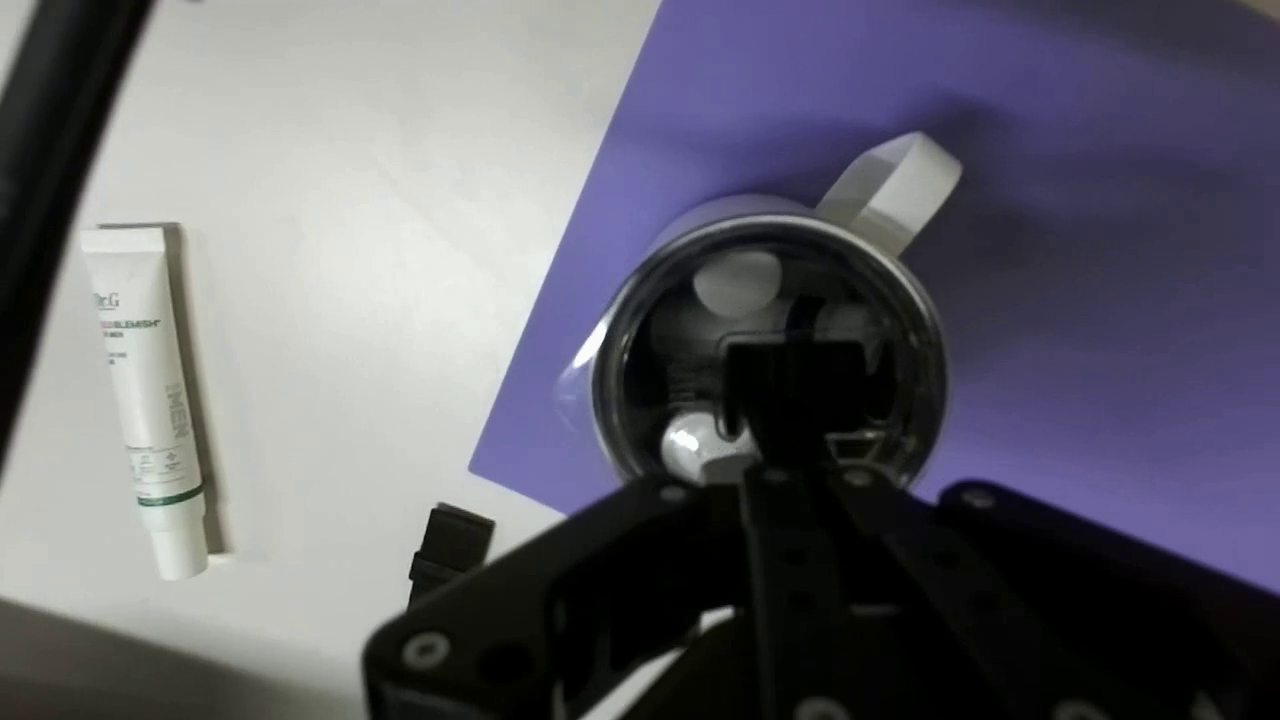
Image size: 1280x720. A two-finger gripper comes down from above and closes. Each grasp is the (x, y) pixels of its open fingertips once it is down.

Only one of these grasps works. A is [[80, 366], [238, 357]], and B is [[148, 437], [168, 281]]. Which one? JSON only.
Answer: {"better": "A", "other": "too_narrow"}

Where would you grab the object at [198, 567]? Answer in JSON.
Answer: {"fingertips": [[117, 436], [231, 427]]}

